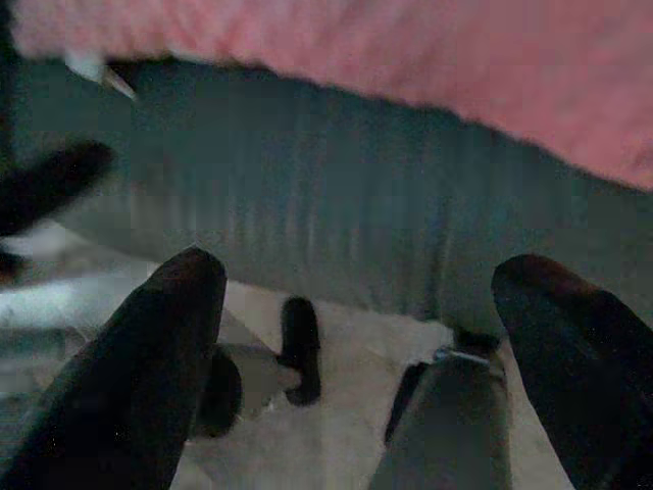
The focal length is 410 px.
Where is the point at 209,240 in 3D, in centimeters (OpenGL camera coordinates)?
(-8.5, 0.3, -30.4)

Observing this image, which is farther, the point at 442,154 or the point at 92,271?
the point at 92,271

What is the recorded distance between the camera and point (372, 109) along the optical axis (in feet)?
0.798

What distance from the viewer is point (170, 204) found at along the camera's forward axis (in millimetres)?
308

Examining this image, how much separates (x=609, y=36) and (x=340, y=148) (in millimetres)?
137

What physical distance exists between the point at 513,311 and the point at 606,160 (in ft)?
0.468

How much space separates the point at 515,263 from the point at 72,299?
1152mm

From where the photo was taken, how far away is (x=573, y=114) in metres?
0.184

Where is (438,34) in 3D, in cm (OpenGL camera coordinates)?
(5.0, 9.2, -18.1)

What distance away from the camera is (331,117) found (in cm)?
25.3

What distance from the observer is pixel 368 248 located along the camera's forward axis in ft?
0.826

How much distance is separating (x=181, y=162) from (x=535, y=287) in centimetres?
26.8

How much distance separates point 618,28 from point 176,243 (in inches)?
11.61

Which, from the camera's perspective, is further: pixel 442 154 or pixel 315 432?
pixel 315 432

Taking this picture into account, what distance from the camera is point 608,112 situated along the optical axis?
17.7cm

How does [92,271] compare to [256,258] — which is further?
[92,271]

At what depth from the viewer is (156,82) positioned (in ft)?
1.025

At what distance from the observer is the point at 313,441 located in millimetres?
753

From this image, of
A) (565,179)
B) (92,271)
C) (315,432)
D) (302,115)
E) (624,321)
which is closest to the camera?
(624,321)

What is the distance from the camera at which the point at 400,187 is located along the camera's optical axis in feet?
0.770

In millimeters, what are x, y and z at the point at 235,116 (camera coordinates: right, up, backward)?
(-61, 86, -280)

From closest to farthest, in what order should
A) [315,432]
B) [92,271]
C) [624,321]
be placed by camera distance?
[624,321] → [315,432] → [92,271]

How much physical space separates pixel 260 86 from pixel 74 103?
0.175 meters
